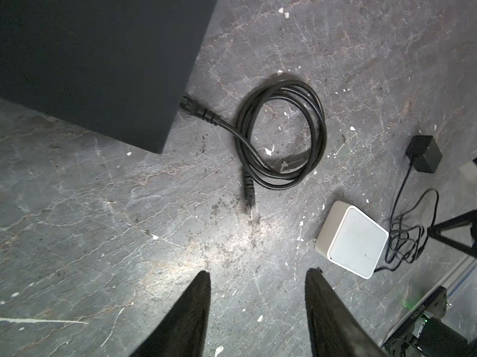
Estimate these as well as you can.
[INFO] fingertips → the white plastic switch box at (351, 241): 0.201m
